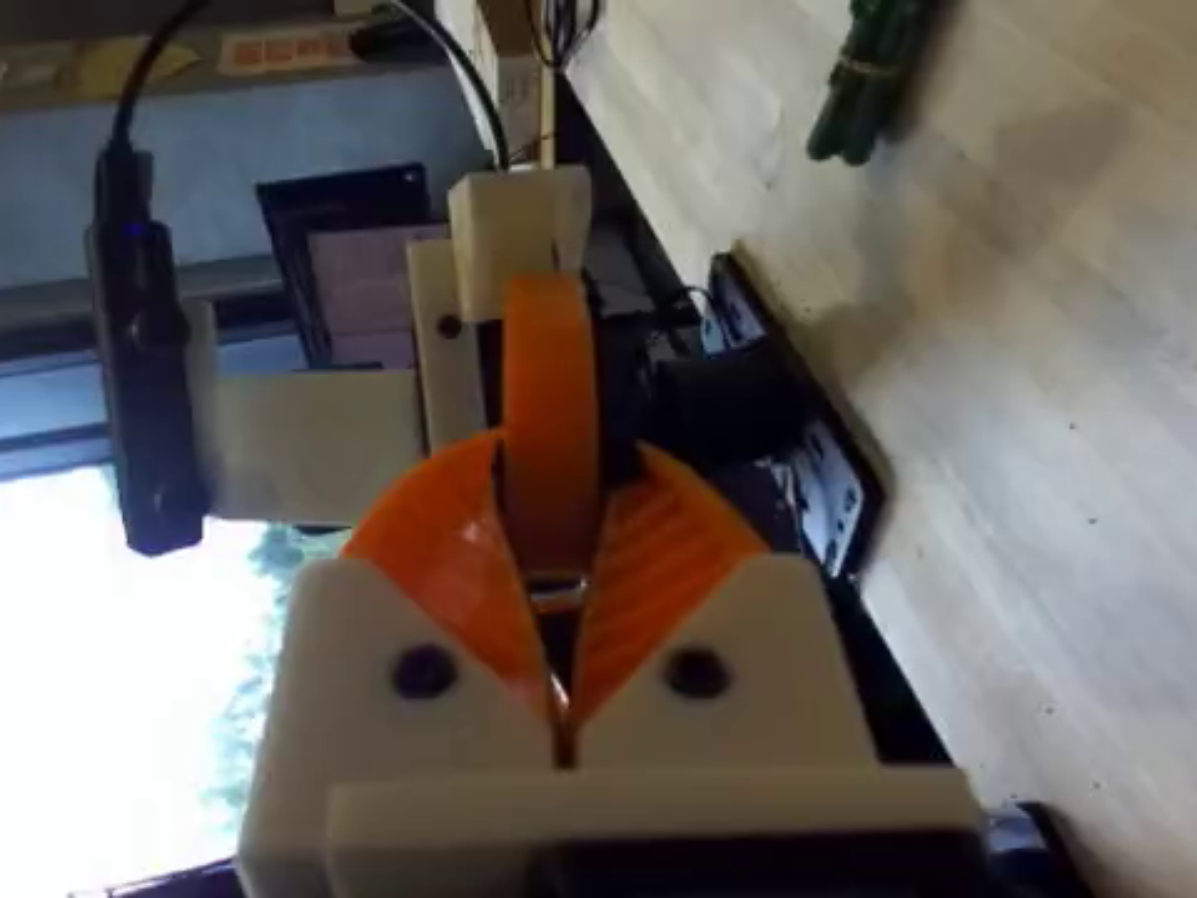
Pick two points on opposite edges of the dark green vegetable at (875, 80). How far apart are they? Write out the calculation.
True span ≈ 3.0 cm
Edge pixels: (833, 67), (907, 91)
Span in pixels = √((907 − 833)² + (91 − 67)²) = 78 px
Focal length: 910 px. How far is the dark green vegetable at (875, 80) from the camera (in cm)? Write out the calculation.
Distance from the camera = focal length × true span / span in pixels = 910 × 3.0 / 78 = 35.0 cm
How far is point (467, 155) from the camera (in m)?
3.11
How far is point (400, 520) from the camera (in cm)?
16.6
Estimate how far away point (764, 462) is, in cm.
51.9
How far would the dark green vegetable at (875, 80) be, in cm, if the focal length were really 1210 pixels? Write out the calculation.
Distance from the camera = focal length × true span / span in pixels = 1210 × 3.0 / 78 = 46.5 cm
